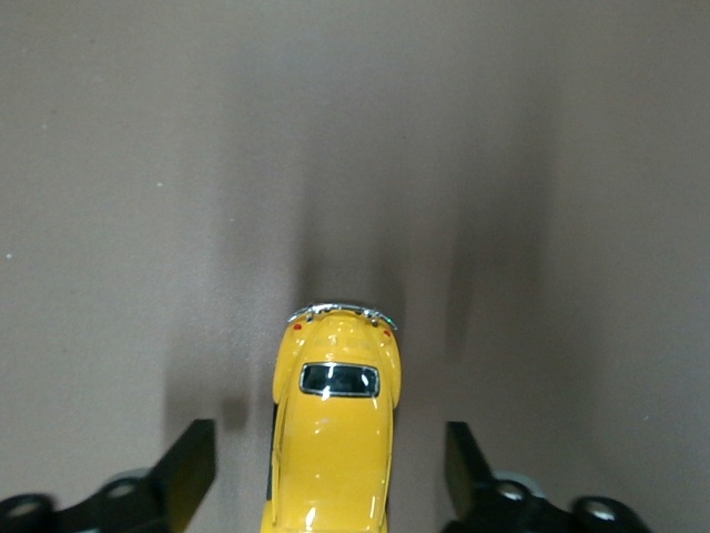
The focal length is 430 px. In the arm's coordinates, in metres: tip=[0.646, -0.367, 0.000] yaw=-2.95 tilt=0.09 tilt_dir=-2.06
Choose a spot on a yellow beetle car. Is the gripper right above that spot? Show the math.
Yellow beetle car: at (332, 428)
Spot straight below the gripper: (331, 434)
Error right in the picture ≈ 0.001 m
Error up in the picture ≈ 0.013 m
Picture right, in the arm's axes = (cos(yaw), sin(yaw)) = (cos(-2.95), sin(-2.95)) = (-0.982, -0.190)
Picture up, in the arm's axes = (-sin(yaw), cos(yaw)) = (0.190, -0.982)
Move = error right * picture right + error up * picture up = 0.001 * (-0.982, -0.190) + 0.013 * (0.190, -0.982) = (0.001, -0.013) m
Target = tip + move = (0.646, -0.367) + (0.001, -0.013) = (0.647, -0.380) m
Length of the move = sqrt(0.001^2 + (-0.013)^2) = 0.013 m
Lined up (within 0.02 m)? 0.013 < 0.02, so yes
